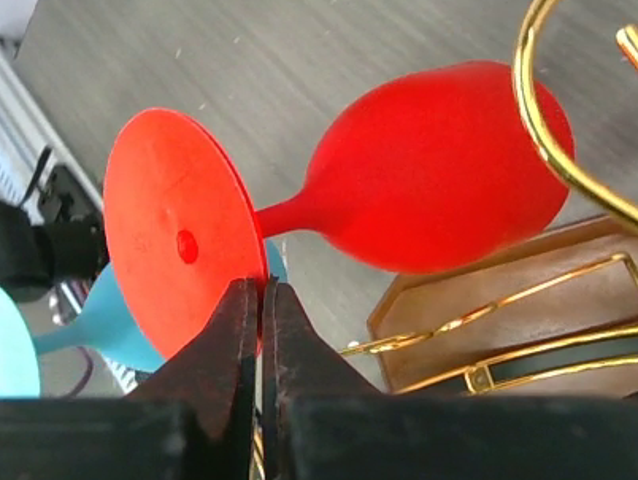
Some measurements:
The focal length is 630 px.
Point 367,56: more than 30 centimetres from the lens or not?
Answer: yep
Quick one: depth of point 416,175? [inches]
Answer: approximately 7 inches
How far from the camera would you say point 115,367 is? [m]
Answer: approximately 0.64 metres
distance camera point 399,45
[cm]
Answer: approximately 43 centimetres
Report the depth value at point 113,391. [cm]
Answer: approximately 65 centimetres
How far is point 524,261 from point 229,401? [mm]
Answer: approximately 324 millimetres
